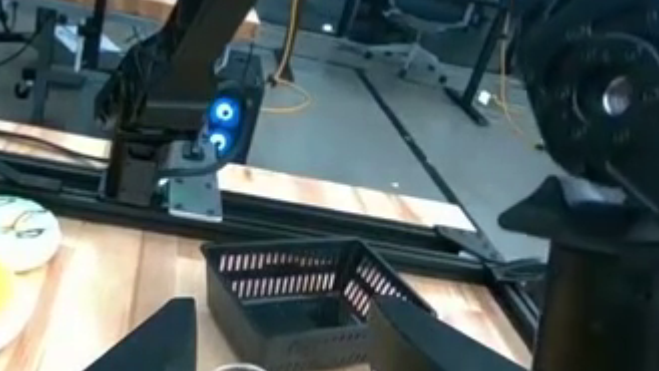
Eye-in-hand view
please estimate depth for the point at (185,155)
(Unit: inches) 25.1
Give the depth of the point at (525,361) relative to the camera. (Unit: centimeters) 57.7
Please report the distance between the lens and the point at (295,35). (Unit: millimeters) 4766
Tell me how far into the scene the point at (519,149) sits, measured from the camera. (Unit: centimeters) 425.3
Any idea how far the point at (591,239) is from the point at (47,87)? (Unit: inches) 111.7
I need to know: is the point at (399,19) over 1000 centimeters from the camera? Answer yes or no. No
